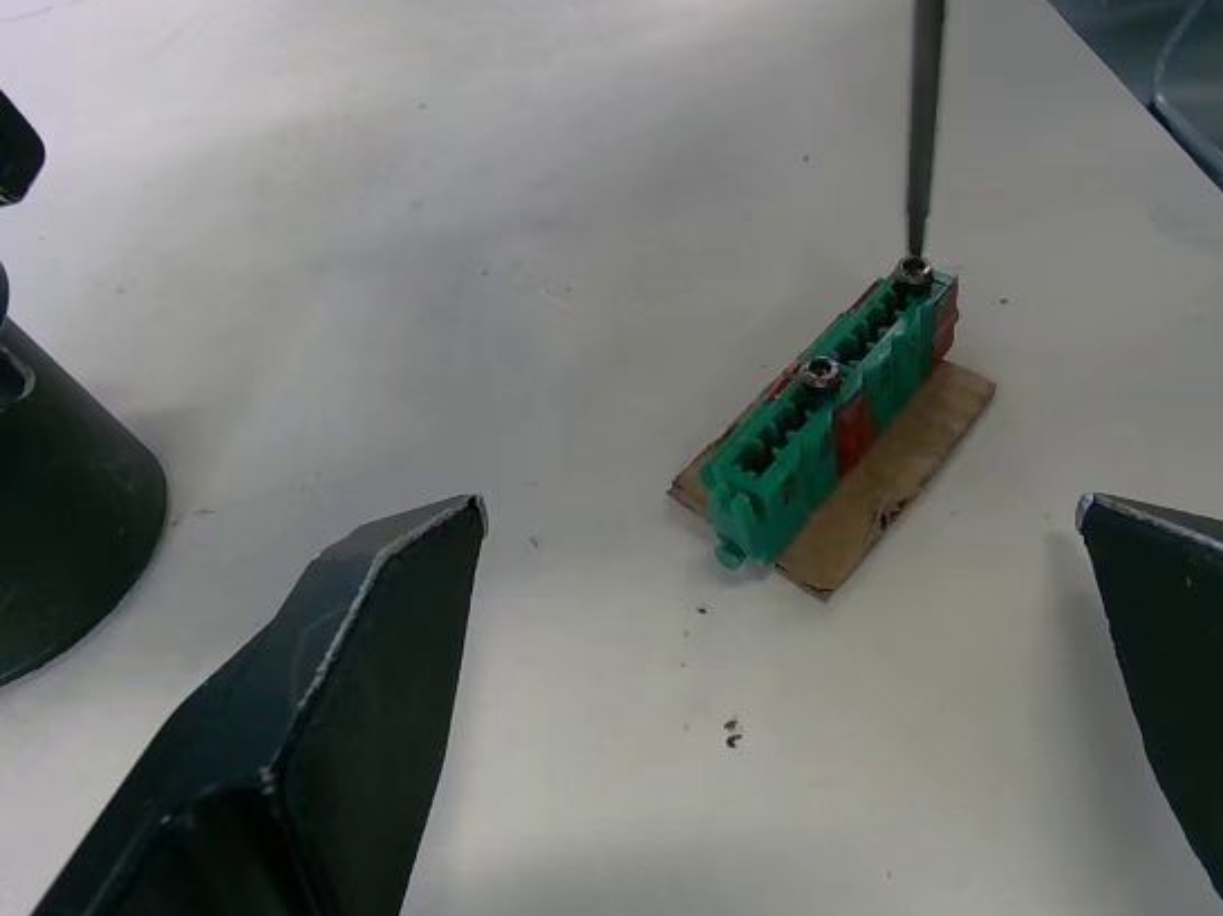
[request] Measure the small green plastic block for me, longest side.
[reply] 48 mm
